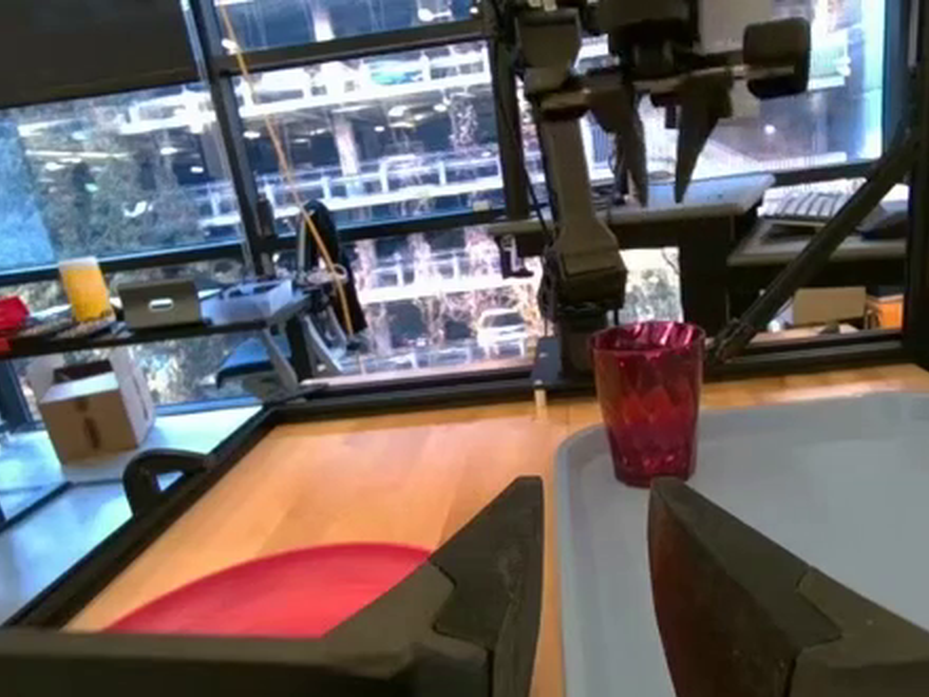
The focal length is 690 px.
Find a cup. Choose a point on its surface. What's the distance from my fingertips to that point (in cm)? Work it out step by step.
Where the fingertips would meet: at (593, 507), depth ≈ 11.0 cm
Cup: at (661, 446), depth ≈ 52.9 cm
Forward = object depth - fingertip depth = 52.9 - 11.0 = 41.9 cm
Right of the fingertips ≈ 9.2 cm
Down from the fingertips ≈ 2.7 cm
Total distance = √(forward² + right² + down²) = √(41.9² + 9.2² + 2.7²) = 43.0 cm
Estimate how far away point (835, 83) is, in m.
2.974
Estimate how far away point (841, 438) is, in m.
0.582
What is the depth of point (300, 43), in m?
2.911
